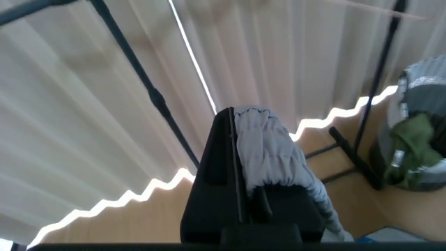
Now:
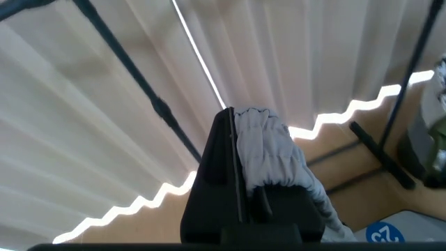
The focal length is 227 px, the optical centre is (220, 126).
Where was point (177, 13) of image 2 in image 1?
[175, 17]
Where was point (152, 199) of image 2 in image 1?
[140, 193]
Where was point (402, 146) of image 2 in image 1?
[373, 150]
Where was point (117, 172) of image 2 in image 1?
[109, 164]
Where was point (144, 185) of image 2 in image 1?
[134, 179]
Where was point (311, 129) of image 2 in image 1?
[294, 132]
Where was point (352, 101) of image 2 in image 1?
[332, 109]
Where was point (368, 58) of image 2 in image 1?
[346, 69]
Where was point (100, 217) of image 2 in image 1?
[89, 209]
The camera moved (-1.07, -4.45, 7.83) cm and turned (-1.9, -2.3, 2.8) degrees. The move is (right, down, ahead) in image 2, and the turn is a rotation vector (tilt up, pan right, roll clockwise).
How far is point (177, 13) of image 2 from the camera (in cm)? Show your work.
Same point in image 1: (175, 17)
Lens distortion: small
Without the rotation = (175, 17) rotated by (1.9, 2.3, -2.8) degrees = (178, 11)
Shift in y = 11 - 13 = -2 px, too small to triangulate
Depth by eye ≈ 64.9 cm
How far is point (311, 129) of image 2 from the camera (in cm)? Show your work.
Same point in image 1: (294, 132)
Lens distortion: small
Without the rotation = (294, 132) rotated by (1.9, 2.3, -2.8) degrees = (304, 121)
Shift in y = 121 - 129 = -8 px, too small to triangulate
Depth by eye ≈ 123.7 cm
